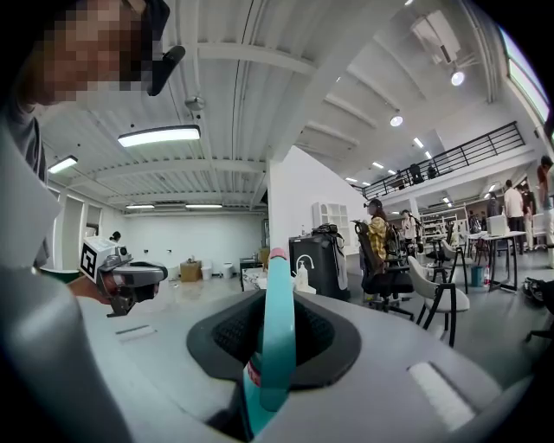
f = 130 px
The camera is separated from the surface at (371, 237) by 163cm.
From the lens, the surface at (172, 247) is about 433cm away.
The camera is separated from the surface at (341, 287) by 163cm.
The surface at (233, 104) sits 120cm from the camera.
